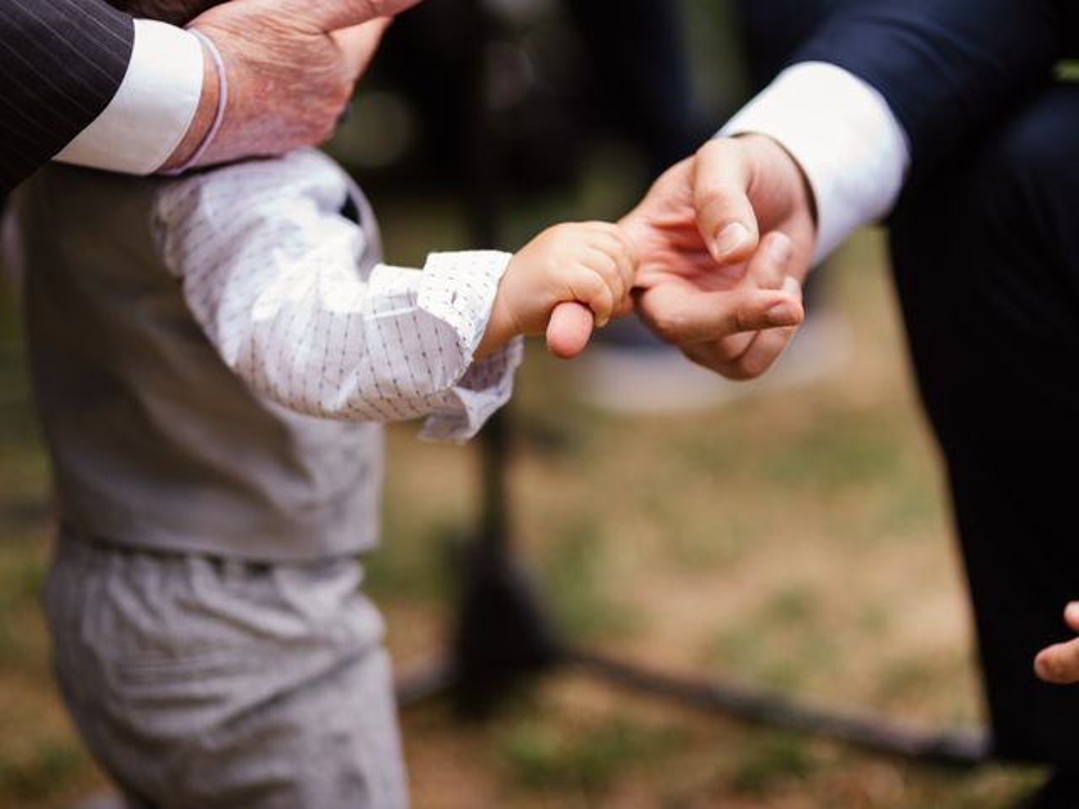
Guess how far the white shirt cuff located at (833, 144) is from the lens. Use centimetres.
108.6 centimetres.
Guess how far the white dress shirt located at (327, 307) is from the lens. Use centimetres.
96.3 centimetres.
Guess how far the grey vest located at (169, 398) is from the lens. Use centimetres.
108.4 centimetres.
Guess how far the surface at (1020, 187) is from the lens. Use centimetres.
108.5 centimetres.
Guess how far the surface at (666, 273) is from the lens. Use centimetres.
102.6 centimetres.
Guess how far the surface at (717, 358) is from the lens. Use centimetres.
103.9 centimetres.
